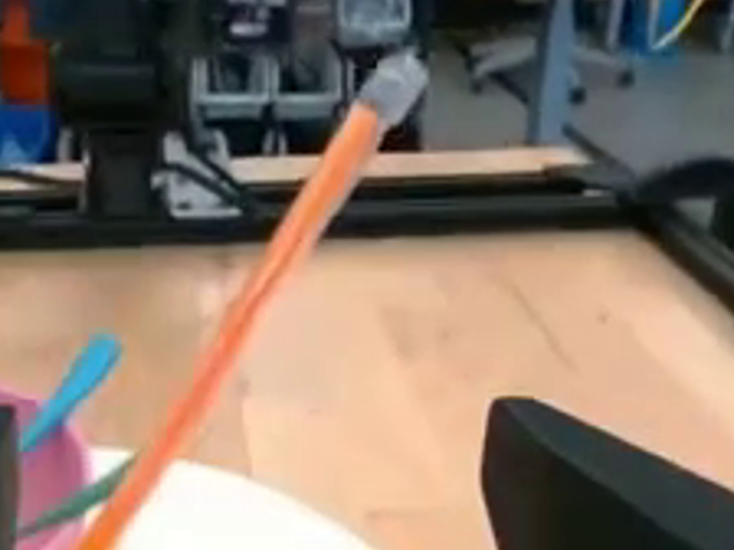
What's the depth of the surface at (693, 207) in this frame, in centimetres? 80.5 centimetres
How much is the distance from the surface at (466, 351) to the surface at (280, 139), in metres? 1.793 metres
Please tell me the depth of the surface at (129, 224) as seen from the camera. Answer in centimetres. 72.4 centimetres
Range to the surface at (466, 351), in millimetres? 623 millimetres
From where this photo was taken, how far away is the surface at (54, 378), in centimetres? 56.4 centimetres
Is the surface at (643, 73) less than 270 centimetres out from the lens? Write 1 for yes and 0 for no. 0
